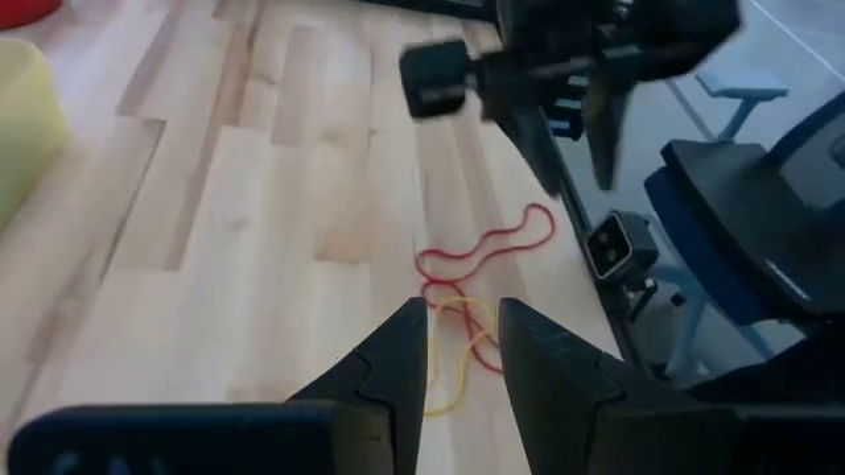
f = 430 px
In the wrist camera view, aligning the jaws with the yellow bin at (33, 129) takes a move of 0.286 m left and 0.028 m up.
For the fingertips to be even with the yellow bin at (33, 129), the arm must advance 0.208 m.
